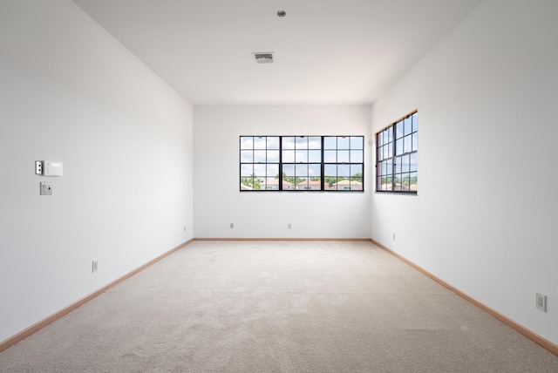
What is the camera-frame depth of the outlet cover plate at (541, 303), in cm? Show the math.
Opposite edges: (541, 293), (541, 310)
True span across the line of sight ~ 12.8 cm
Span in pixels = 310 - 293 = 17 px
Focal length ~ 290 px
Depth = focal length * true span / span in pixels = 290 * 12.8 / 17 = 218.4 cm
